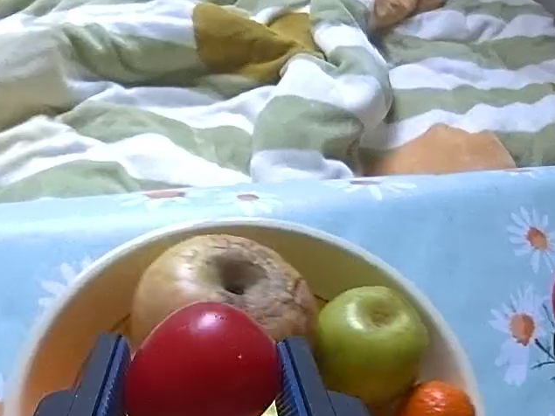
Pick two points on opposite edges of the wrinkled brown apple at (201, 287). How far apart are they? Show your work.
Real size ≈ 6.5 cm
Edges: (135, 289), (308, 286)
Size in the image = √((308 − 135)² + (289 − 286)²) = 173 px
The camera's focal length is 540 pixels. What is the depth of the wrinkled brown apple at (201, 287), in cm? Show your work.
Distance from the camera = focal length × real size / size in the image = 540 × 6.5 / 173 = 20.3 cm
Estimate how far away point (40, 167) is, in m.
0.53
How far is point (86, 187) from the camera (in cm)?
47.6
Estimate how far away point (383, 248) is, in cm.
29.2
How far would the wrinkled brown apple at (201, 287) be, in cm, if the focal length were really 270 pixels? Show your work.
Distance from the camera = focal length × real size / size in the image = 270 × 6.5 / 173 = 10.1 cm
